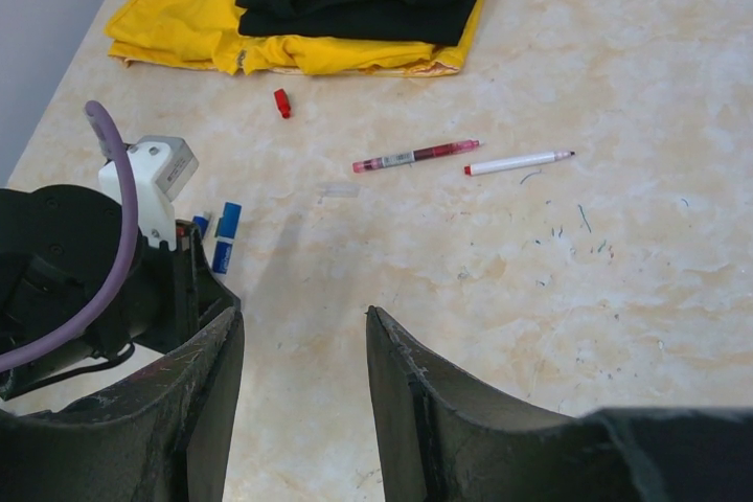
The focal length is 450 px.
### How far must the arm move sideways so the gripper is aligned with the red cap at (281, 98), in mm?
Left: 34 millimeters

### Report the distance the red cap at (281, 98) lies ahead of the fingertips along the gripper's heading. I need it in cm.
36.7 centimeters

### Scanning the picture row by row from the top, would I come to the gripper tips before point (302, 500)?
Yes

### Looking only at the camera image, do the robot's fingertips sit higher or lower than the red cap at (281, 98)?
Lower

